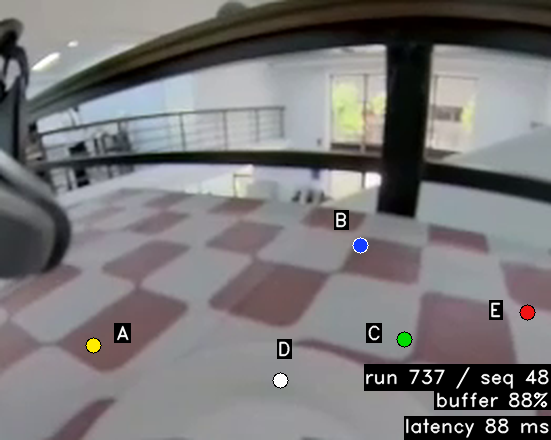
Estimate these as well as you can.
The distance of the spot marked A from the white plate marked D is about 126 millimeters.
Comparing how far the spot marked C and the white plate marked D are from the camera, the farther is the spot marked C.
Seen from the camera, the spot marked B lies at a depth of 311 millimeters.
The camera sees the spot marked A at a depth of 171 millimeters.
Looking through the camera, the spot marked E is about 201 millimeters away.
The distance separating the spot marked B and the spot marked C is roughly 139 millimeters.
